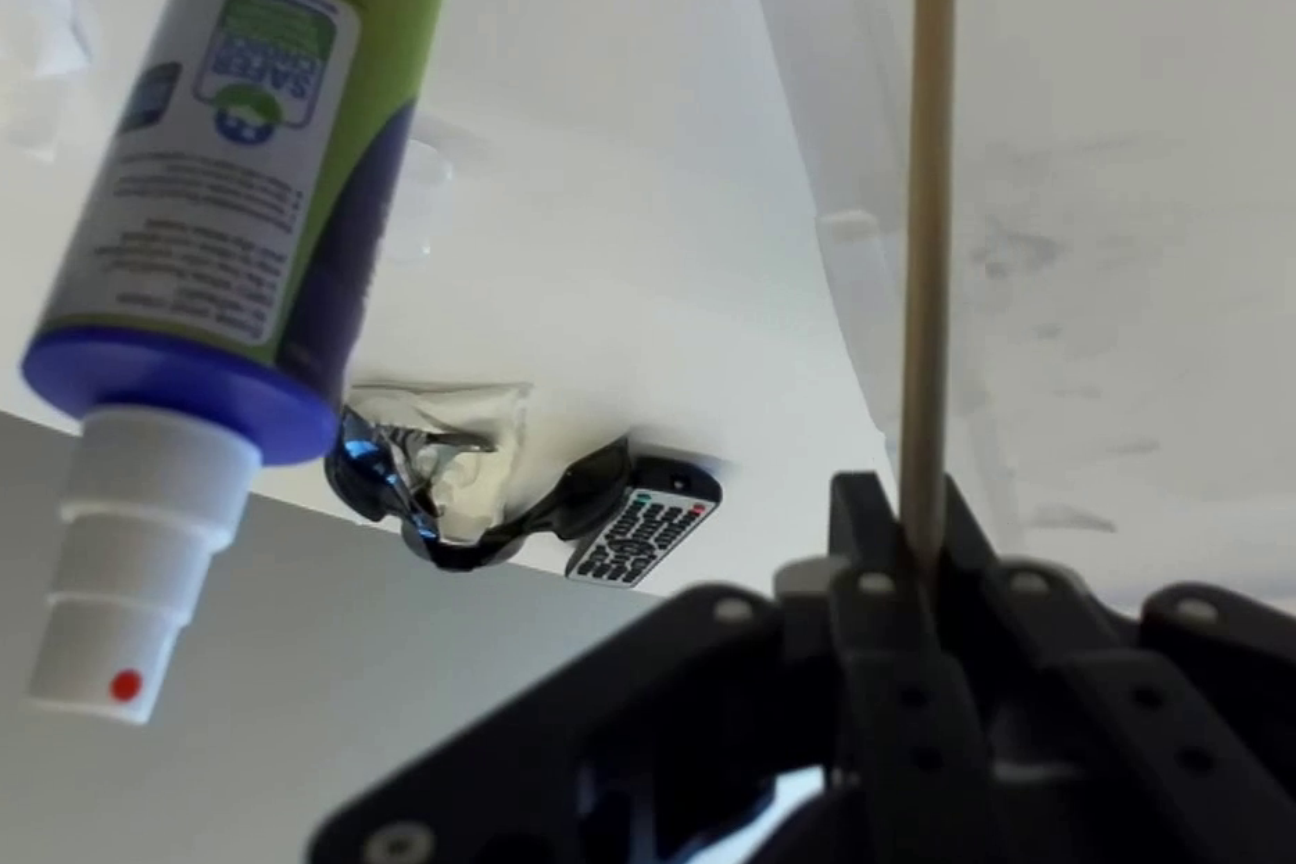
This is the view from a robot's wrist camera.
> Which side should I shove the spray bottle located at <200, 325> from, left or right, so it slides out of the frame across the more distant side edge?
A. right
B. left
B
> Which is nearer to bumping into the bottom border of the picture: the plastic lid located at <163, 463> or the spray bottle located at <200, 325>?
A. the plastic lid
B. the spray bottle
A
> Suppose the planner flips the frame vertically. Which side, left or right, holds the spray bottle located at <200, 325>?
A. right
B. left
B
